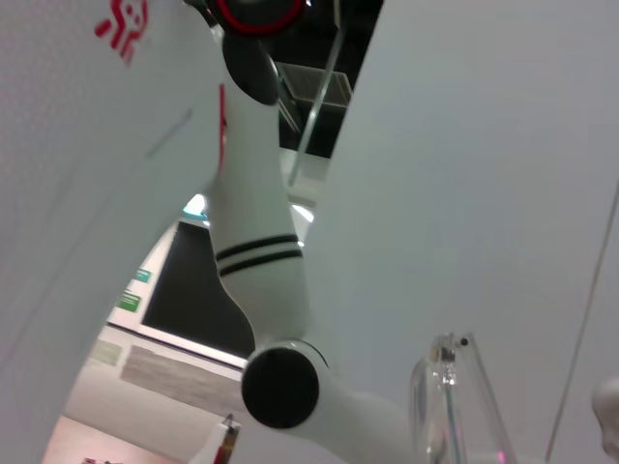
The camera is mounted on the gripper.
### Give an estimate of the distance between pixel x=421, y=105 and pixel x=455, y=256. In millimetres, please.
approx. 216 millimetres

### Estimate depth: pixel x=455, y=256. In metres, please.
approx. 0.739 metres

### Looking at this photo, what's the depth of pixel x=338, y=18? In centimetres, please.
approx. 272.8 centimetres

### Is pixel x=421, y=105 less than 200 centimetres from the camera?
yep

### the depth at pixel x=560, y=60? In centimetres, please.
approx. 78.1 centimetres

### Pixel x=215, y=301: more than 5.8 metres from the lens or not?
nope

